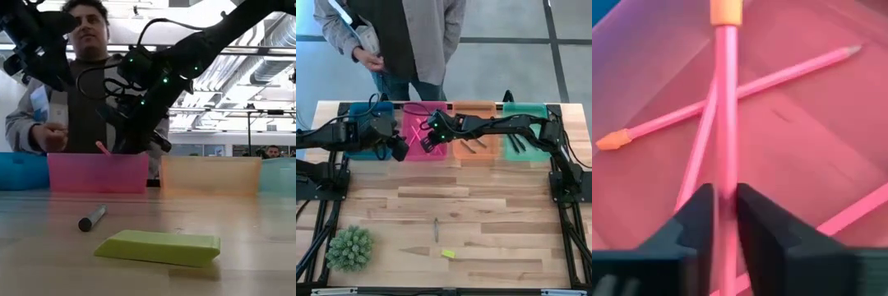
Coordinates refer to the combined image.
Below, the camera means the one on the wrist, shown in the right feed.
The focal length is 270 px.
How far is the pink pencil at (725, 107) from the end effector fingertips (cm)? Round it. 4
